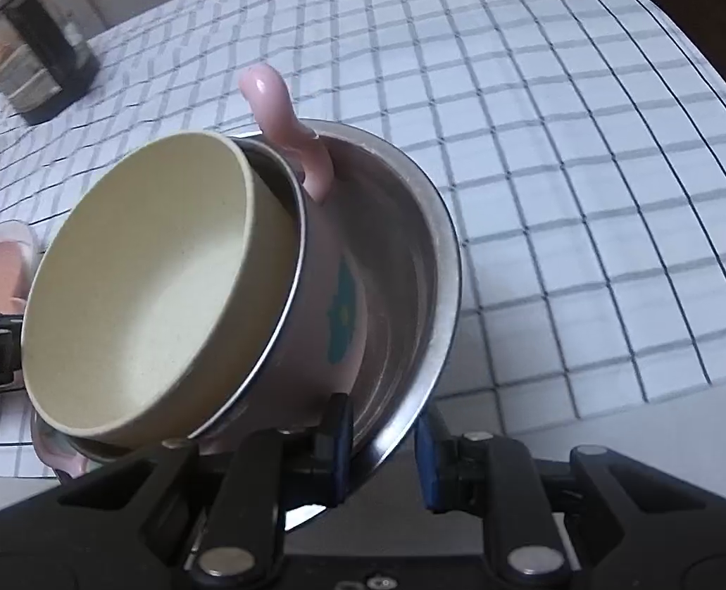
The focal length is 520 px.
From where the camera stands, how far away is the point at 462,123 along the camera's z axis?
36.7 centimetres

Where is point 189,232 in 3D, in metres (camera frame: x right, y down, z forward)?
(-0.064, -0.023, 0.186)

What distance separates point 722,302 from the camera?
0.247 metres

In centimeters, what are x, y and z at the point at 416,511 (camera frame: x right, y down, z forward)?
(2.5, 10.6, 24.1)

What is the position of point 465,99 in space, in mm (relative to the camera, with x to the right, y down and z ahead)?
(78, -151, 381)

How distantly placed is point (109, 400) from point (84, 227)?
67 mm

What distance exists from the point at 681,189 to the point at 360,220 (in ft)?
0.776

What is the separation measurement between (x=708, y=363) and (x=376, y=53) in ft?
1.220

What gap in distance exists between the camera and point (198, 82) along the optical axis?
0.499 metres

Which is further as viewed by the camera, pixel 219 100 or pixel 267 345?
pixel 219 100

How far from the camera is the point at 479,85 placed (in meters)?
0.385

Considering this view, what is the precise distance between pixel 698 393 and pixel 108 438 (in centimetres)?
26.2

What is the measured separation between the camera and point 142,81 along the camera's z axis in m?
0.544

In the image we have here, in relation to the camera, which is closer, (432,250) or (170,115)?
(432,250)

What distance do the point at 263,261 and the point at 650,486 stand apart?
10.0 centimetres

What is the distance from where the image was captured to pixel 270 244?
0.435 feet

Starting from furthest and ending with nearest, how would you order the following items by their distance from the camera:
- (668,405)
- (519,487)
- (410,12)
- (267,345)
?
(410,12) → (668,405) → (267,345) → (519,487)

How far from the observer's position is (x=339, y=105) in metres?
0.414

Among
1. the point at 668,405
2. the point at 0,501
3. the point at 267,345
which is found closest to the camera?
the point at 267,345

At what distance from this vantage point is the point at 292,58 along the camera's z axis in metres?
0.474

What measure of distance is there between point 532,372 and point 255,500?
0.711 feet

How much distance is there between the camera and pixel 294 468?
0.306ft

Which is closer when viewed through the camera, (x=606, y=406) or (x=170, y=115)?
(x=606, y=406)
